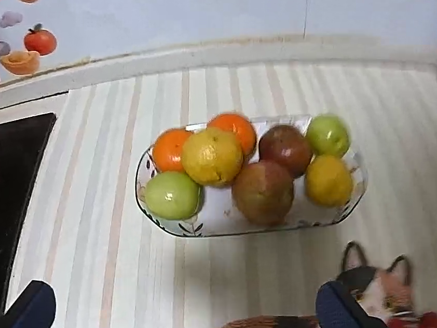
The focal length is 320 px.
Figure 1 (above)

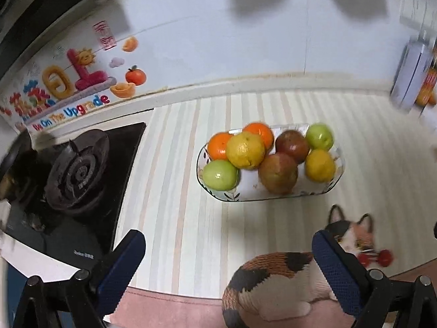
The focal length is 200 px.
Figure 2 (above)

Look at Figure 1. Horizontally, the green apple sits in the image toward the right.
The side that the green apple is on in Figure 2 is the right.
